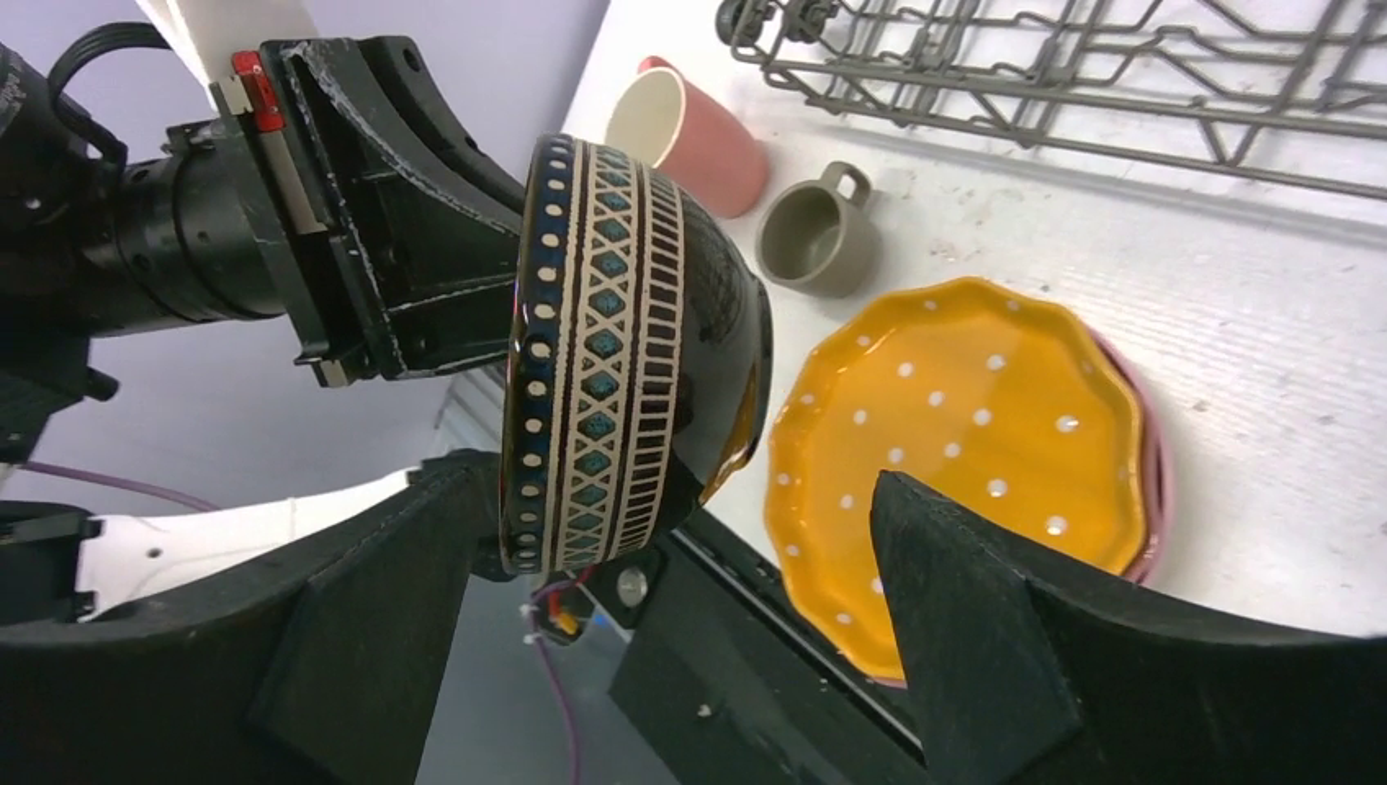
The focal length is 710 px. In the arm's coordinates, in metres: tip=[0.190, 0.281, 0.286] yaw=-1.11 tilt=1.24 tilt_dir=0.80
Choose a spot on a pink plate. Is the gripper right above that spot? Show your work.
Pink plate: at (1150, 475)
Spot straight below the gripper: (674, 477)
Offset right in the picture ≈ 0.045 m
Offset up in the picture ≈ 0.014 m
Picture right, in the arm's axes = (cos(yaw), sin(yaw)) = (cos(-1.11), sin(-1.11)) = (0.445, -0.896)
Picture up, in the arm's axes = (-sin(yaw), cos(yaw)) = (0.896, 0.445)
Move = offset right × picture right + offset up × picture up = 0.045 × (0.445, -0.896) + 0.014 × (0.896, 0.445) = (0.033, -0.034) m
Goal = tip + move = (0.190, 0.281) + (0.033, -0.034) = (0.223, 0.247) m
Length of the move = √(0.033² + (-0.034)²) = 0.047 m
Lined up (within 0.02 m)? 0.047 ≥ 0.02, so no
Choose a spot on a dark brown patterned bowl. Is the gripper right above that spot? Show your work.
Dark brown patterned bowl: at (630, 352)
Spot straight below the gripper: (674, 477)
Offset right in the picture ≈ 0.004 m
Offset up in the picture ≈ 0.024 m
Picture right, in the arm's axes = (cos(yaw), sin(yaw)) = (cos(-1.11), sin(-1.11)) = (0.445, -0.896)
Picture up, in the arm's axes = (-sin(yaw), cos(yaw)) = (0.896, 0.445)
Move = offset right × picture right + offset up × picture up = 0.004 × (0.445, -0.896) + 0.024 × (0.896, 0.445) = (0.023, 0.007) m
Goal = tip + move = (0.190, 0.281) + (0.023, 0.007) = (0.213, 0.288) m
Length of the move = √(0.023² + 0.007²) = 0.024 m
Lined up (within 0.02 m)? 0.024 ≥ 0.02, so no
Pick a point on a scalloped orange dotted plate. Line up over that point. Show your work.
Scalloped orange dotted plate: at (965, 442)
Spot straight below the gripper: (674, 477)
Offset right in the picture ≈ -0.033 m (measured parallel to the ground, though from here the point appears right of the landing spot)
Offset up in the picture ≈ 0.037 m
Picture right, in the arm's axes = (cos(yaw), sin(yaw)) = (cos(-1.11), sin(-1.11)) = (0.445, -0.896)
Picture up, in the arm's axes = (-sin(yaw), cos(yaw)) = (0.896, 0.445)
Move = offset right × picture right + offset up × picture up = -0.033 × (0.445, -0.896) + 0.037 × (0.896, 0.445) = (0.018, 0.046) m
Goal = tip + move = (0.190, 0.281) + (0.018, 0.046) = (0.208, 0.327) m
Length of the move = √(0.018² + 0.046²) = 0.049 m
Lined up already (within 0.02 m)? 0.049 ≥ 0.02, so no
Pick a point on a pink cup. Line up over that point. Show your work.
Pink cup: at (695, 139)
Spot straight below the gripper: (674, 477)
Offset right in the picture ≈ -0.176 m (measured parallel to the ground, though from here the point appears right of the landing spot)
Offset up in the picture ≈ 0.248 m
Picture right, in the arm's axes = (cos(yaw), sin(yaw)) = (cos(-1.11), sin(-1.11)) = (0.445, -0.896)
Picture up, in the arm's axes = (-sin(yaw), cos(yaw)) = (0.896, 0.445)
Move = offset right × picture right + offset up × picture up = -0.176 × (0.445, -0.896) + 0.248 × (0.896, 0.445) = (0.144, 0.268) m
Goal = tip + move = (0.190, 0.281) + (0.144, 0.268) = (0.334, 0.549) m
Length of the move = √(0.144² + 0.268²) = 0.304 m
Lined up already (within 0.02 m)? 0.304 ≥ 0.02, so no
